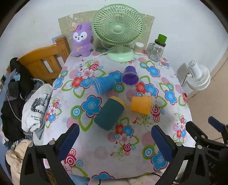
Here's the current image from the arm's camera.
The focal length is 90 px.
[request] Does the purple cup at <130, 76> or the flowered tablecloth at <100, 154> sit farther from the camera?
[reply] the purple cup
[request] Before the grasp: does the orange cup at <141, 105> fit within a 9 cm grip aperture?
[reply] yes
